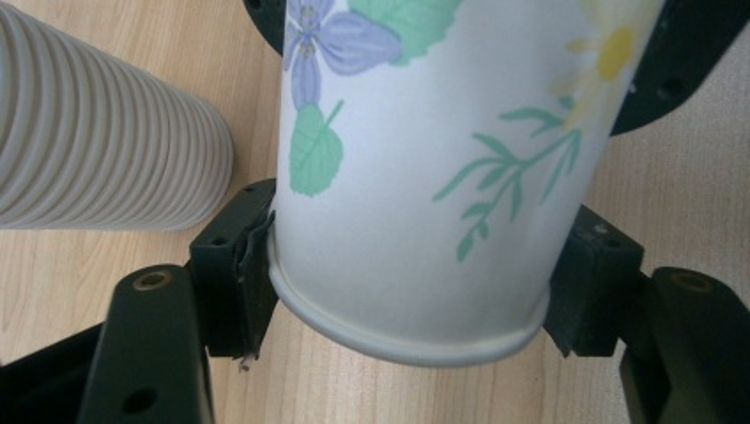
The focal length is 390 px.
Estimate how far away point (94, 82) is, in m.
0.13
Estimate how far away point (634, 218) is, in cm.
14.4
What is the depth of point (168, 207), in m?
0.17
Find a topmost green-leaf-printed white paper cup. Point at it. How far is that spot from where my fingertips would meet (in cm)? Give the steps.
Where the fingertips would meet: pixel (409, 218), depth ≈ 11.2 cm
Topmost green-leaf-printed white paper cup: pixel (451, 96), depth ≈ 4.2 cm
Ahead = object depth − fingertip depth = 4.2 − 11.2 = -7.0 cm
Right of the fingertips ≈ -0.1 cm
Down from the fingertips ≈ -1.5 cm
Straight-line distance = √(ahead² + right² + down²) = √((-7.0)² + (-0.1)² + (-1.5)²) = 7.2 cm
